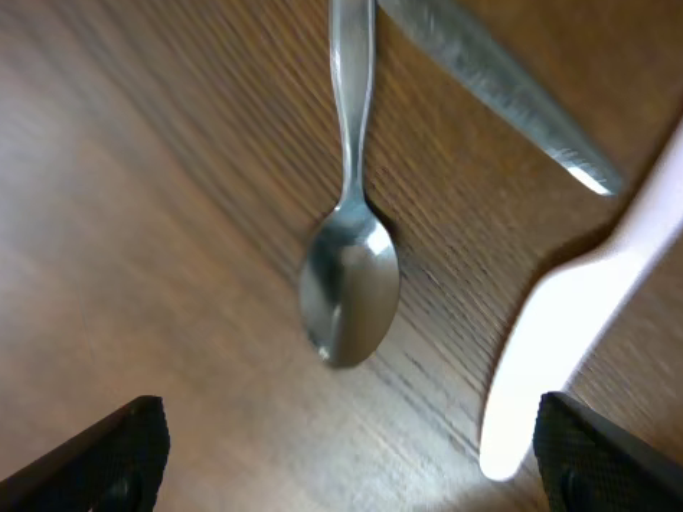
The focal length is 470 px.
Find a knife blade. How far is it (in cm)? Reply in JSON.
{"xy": [497, 87], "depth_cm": 11.1}
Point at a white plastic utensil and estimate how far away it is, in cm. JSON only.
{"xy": [613, 267], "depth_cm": 12.4}
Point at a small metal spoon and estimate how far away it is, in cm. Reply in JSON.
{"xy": [352, 281], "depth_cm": 13.1}
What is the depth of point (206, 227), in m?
0.14
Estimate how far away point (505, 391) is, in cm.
14.3
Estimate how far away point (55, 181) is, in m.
0.14
